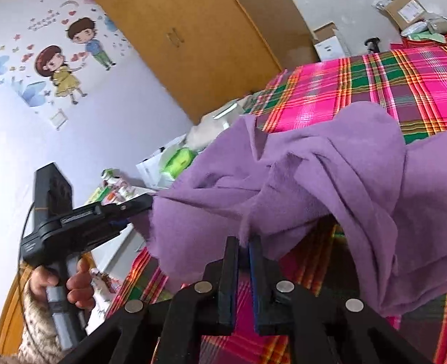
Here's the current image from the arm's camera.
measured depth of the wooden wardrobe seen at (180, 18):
85.0 cm.
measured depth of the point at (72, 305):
18.0 cm.
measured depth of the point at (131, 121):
126.7 cm.
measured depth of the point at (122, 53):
116.5 cm.
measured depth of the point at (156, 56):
114.3 cm.
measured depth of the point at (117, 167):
122.8 cm.
